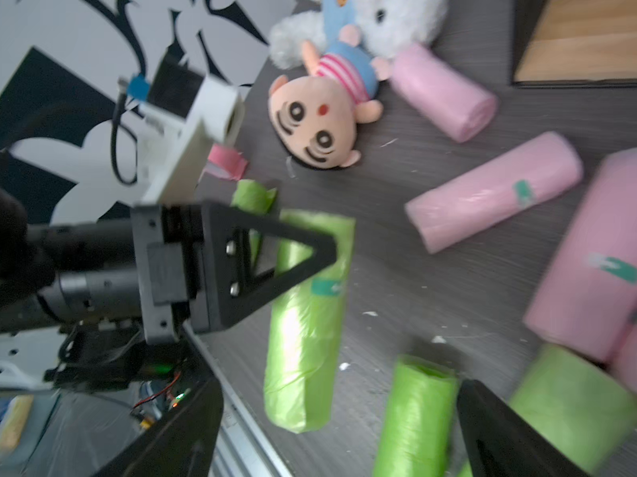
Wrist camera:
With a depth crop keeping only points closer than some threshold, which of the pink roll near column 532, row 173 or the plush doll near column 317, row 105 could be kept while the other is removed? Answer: the pink roll
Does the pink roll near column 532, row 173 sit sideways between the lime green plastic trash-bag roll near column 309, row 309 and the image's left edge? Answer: no
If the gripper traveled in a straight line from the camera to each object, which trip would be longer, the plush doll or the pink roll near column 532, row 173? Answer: the plush doll
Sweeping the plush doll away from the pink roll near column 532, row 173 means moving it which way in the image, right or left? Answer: left
